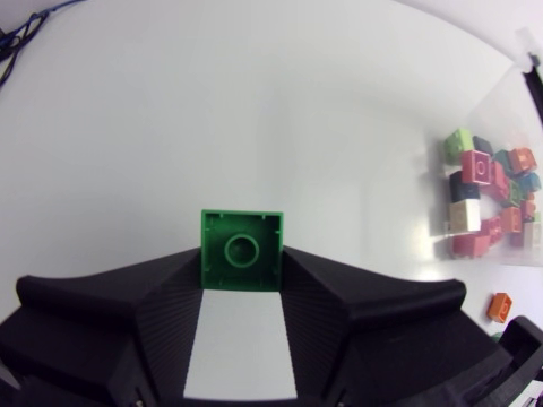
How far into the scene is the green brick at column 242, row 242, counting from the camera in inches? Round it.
4 inches

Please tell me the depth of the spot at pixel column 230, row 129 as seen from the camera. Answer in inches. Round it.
9 inches

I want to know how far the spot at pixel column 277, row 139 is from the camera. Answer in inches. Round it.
9 inches

